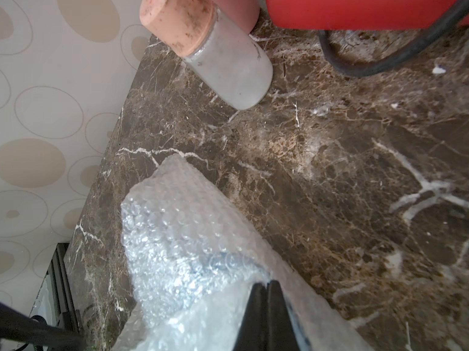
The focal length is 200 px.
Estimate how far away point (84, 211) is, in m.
0.466
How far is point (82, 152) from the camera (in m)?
0.501
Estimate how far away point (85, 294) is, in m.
0.365
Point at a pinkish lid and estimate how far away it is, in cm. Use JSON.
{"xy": [178, 17], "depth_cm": 14.7}
